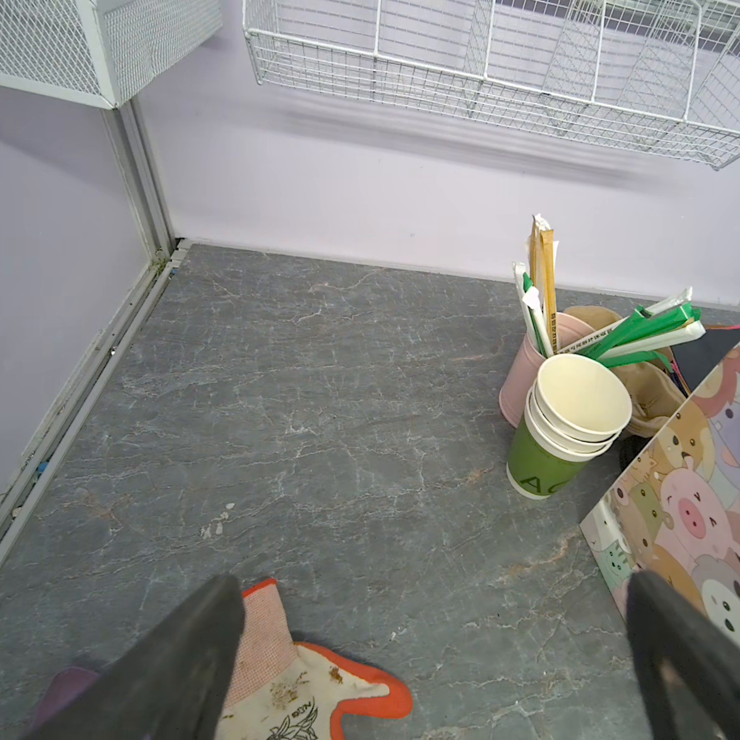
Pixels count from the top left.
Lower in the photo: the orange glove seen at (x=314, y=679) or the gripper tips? the orange glove seen at (x=314, y=679)
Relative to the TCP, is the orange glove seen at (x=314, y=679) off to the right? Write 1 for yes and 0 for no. 0
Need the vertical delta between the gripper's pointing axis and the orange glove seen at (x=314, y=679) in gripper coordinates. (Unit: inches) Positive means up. -9.7
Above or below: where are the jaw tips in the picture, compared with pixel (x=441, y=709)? above
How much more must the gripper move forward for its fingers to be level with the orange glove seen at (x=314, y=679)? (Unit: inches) 4.5
